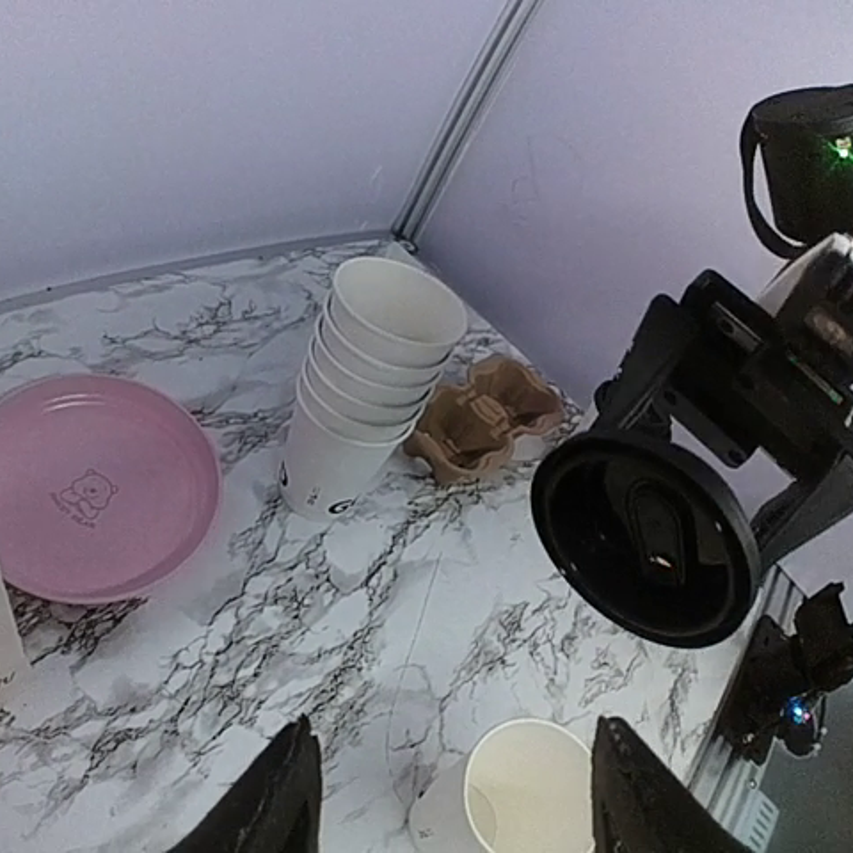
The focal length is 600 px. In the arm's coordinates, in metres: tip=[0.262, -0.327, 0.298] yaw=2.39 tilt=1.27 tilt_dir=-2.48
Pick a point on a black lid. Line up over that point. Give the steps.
Black lid: pixel (647, 539)
Going straight down, the gripper lands: below the picture
Error right in the picture ≈ 0.089 m
Error up in the picture ≈ 0.090 m
Picture right, in the arm's axes = (cos(yaw), sin(yaw)) = (cos(2.39), sin(2.39)) = (-0.731, 0.683)
Picture up, in the arm's axes = (-sin(yaw), cos(yaw)) = (-0.683, -0.731)
Move = error right × picture right + error up × picture up = 0.089 × (-0.731, 0.683) + 0.090 × (-0.683, -0.731) = (-0.127, -0.005) m
New position = tip + move = (0.262, -0.327) + (-0.127, -0.005) = (0.135, -0.332) m
Length of the move = √((-0.127)² + (-0.005)²) = 0.127 m
Lined up before the move (within 0.02 m)? 0.127 ≥ 0.02, so no
